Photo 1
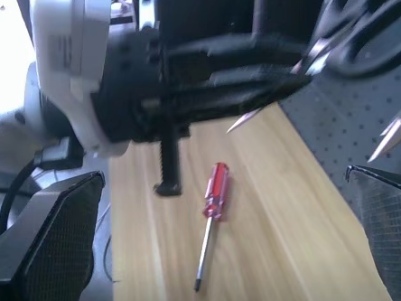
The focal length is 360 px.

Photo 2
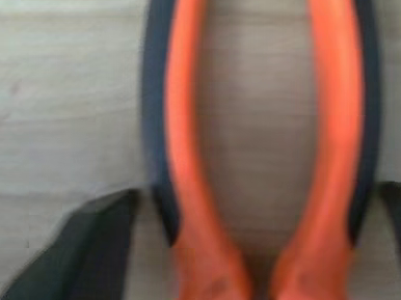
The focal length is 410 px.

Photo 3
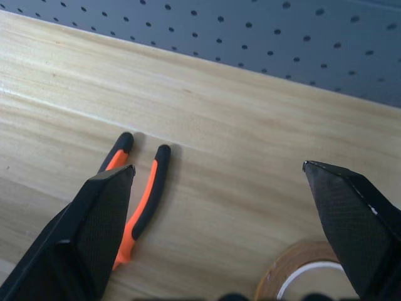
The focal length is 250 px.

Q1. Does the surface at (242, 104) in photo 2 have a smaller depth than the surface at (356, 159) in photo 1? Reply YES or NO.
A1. YES.

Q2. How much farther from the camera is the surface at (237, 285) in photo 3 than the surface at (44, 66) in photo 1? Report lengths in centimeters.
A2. 5.1

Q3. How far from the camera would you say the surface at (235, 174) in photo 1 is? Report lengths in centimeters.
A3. 51.6

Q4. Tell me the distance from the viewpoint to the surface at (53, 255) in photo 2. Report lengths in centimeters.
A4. 7.2

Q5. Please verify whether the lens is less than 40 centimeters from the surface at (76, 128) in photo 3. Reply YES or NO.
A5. YES.

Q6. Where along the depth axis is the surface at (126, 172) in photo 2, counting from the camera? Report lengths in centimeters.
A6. 10.7

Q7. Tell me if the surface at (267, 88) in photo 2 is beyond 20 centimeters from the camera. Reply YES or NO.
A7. NO.

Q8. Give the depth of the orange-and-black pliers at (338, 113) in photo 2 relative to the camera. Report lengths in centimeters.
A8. 8.8

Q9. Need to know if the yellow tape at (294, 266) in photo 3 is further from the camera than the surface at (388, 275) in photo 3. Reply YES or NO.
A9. YES.

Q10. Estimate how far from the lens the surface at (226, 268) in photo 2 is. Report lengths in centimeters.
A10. 9.0

